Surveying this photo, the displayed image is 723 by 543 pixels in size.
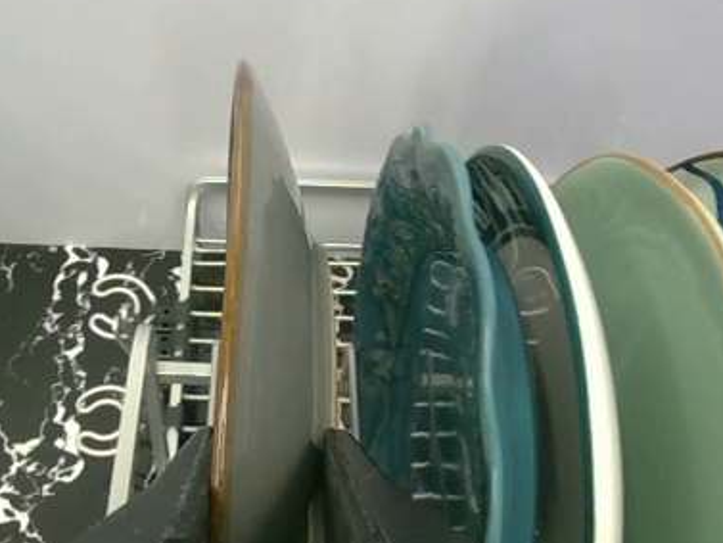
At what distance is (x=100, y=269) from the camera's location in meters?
0.612

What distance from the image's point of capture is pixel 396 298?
27.2 centimetres

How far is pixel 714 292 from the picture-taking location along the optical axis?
18.1 cm

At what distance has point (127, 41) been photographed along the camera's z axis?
1.573ft

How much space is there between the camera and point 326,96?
526 millimetres

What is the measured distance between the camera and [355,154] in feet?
1.864

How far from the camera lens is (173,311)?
52.7cm

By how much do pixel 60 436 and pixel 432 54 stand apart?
0.365 m

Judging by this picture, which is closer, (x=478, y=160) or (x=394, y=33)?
(x=478, y=160)

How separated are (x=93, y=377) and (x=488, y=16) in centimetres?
36.9

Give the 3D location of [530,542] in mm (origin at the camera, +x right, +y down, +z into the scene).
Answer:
(34, 55, 151)

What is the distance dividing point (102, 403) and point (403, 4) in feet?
1.116

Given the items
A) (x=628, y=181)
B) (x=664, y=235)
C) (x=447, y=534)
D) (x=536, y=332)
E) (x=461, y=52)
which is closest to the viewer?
(x=447, y=534)

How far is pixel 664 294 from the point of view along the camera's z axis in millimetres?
197

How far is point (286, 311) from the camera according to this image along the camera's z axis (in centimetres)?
14.7

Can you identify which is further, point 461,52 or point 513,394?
point 461,52

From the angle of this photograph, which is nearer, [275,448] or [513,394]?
[275,448]

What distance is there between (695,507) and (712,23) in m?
0.414

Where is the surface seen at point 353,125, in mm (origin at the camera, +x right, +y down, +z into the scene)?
(-7, -102, 547)

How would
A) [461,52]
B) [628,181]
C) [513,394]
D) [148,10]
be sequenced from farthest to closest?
[461,52] → [148,10] → [628,181] → [513,394]

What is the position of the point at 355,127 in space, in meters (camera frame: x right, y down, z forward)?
(-0.005, -0.101, 0.547)

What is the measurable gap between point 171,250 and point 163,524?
1.854 feet

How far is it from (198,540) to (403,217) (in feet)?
0.540
